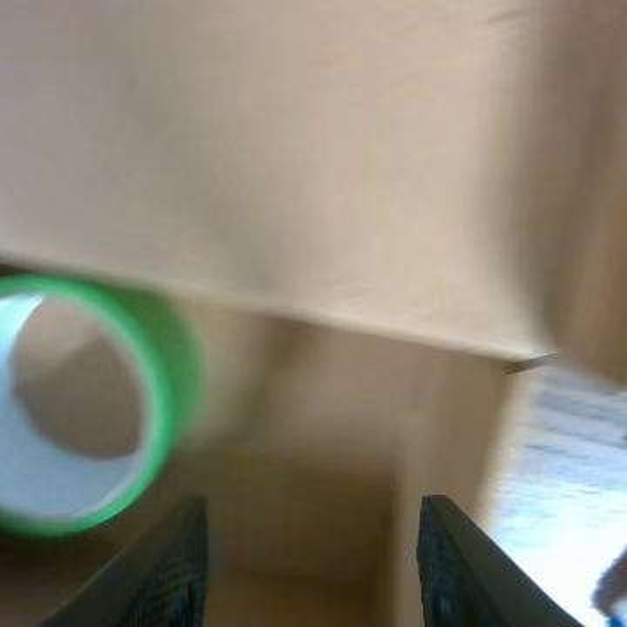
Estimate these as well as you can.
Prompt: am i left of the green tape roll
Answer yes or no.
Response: no

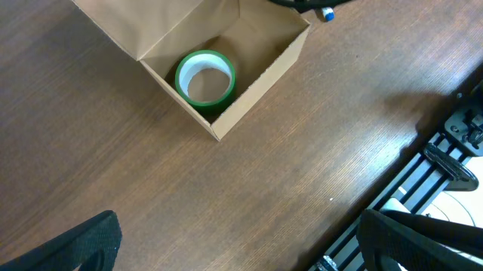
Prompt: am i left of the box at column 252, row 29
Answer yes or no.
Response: yes

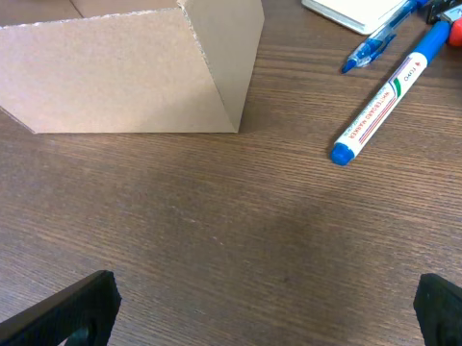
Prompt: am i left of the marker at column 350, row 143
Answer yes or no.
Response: yes

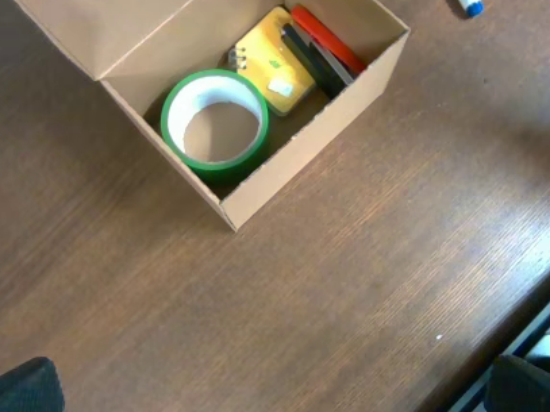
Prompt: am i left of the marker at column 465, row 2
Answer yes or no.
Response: yes

